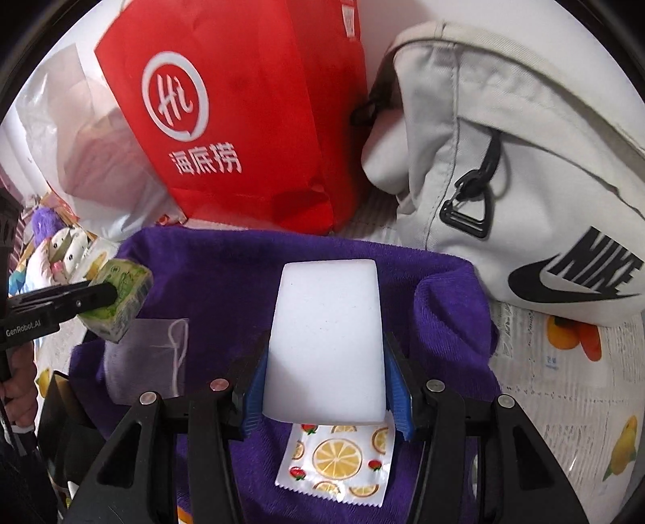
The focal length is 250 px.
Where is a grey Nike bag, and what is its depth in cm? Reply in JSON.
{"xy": [509, 170], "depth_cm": 9.9}
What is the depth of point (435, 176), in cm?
13.7
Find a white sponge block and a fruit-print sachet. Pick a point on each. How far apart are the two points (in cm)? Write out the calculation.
White sponge block: pixel (325, 372), depth ≈ 9.0 cm
Fruit-print sachet: pixel (334, 462), depth ≈ 11.3 cm
Difference in the image plane ≈ 7.2 cm
Depth difference = 11.3 - 9.0 = 2.3 cm
Distance = √(difference in the image plane² + depth difference²) = √(7.2² + 2.3²) = 7.6 cm
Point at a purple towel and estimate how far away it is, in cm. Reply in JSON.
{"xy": [218, 279], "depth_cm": 20.9}
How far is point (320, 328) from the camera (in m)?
0.10
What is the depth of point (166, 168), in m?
0.21
